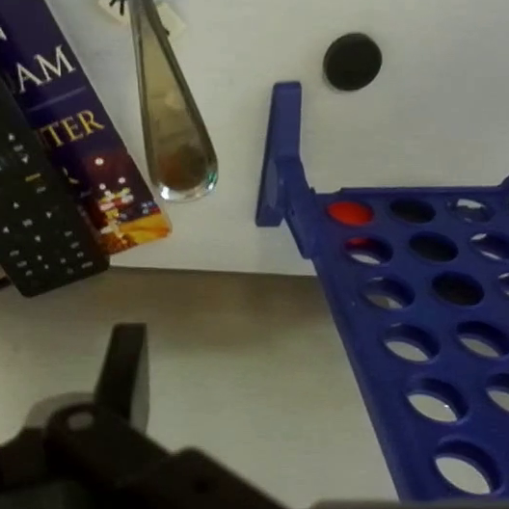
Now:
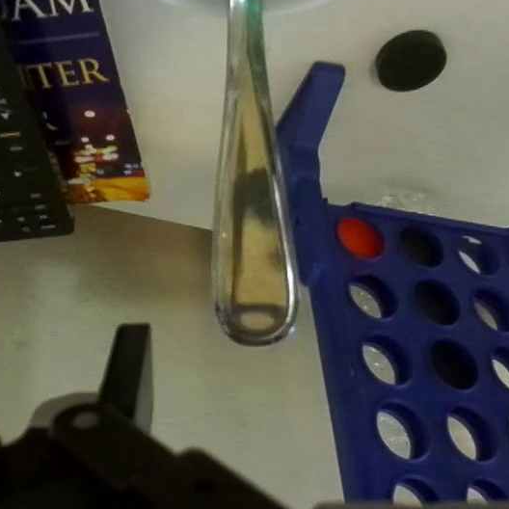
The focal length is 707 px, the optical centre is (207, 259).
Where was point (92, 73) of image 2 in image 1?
[90, 123]
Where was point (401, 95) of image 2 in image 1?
[355, 94]
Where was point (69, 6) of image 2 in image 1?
[58, 69]
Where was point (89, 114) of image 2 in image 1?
[99, 161]
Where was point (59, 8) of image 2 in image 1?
[50, 73]
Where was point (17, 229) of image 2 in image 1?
[63, 272]
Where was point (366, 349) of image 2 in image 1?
[373, 295]
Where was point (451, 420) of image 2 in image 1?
[469, 340]
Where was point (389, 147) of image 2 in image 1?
[374, 150]
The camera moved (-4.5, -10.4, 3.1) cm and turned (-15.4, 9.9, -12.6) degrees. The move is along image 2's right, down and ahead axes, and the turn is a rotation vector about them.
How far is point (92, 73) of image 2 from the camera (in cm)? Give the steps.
In image 1: (90, 123)
Lens distortion: small
With the camera's turn undone = (90, 123) rotated by (15.4, -9.9, 12.6) degrees = (2, -142)
Shift in y = -142 - 73 = -215 px
Pixels from centre = -142 - 259 = -401 px
Depth = (focal length · move down - pixels from centre · move ahead) / shift = (707 · (-10.4) - (-401) · 3.1) / (-215) = (-7352.8 - (-1243.1)) / (-215) = -6109.7 / (-215) = 28.4 cm
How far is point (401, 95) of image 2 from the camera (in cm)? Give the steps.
In image 1: (355, 94)
Lens distortion: small
With the camera's turn undone = (355, 94) rotated by (15.4, -9.9, 12.6) degrees = (296, -89)
Shift in y = -89 - 95 = -184 px
Pixels from centre = -89 - 259 = -348 px
Depth = (focal length · move down - pixels from centre · move ahead) / shift = (707 · (-10.4) - (-348) · 3.1) / (-184) = (-7352.8 - (-1078.8)) / (-184) = -6274 / (-184) = 34.1 cm
